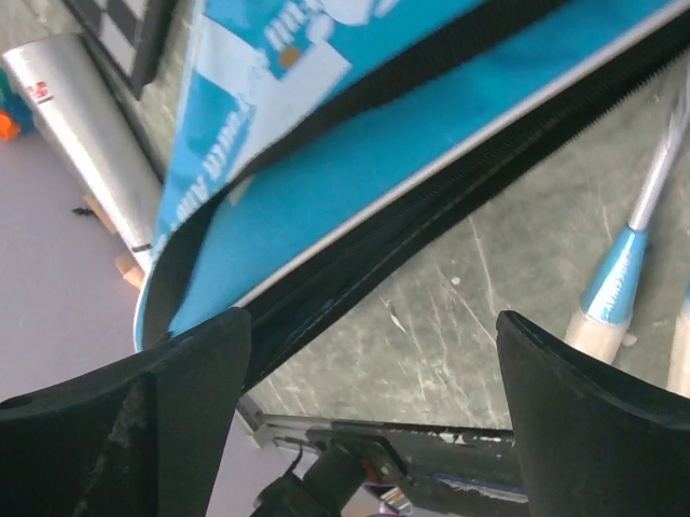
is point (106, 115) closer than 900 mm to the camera yes
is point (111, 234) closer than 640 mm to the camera no
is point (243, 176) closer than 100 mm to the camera no
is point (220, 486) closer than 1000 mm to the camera yes
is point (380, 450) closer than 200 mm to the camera no
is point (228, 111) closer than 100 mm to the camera no
